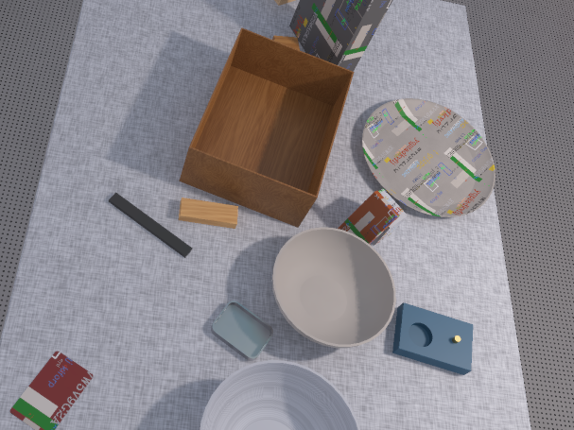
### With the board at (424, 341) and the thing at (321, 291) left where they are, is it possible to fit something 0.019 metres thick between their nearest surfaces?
yep

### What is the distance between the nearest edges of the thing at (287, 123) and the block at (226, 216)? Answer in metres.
0.012

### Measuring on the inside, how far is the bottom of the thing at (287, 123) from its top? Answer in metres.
0.082

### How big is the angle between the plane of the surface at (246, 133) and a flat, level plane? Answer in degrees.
0

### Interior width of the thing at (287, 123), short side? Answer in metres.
0.175

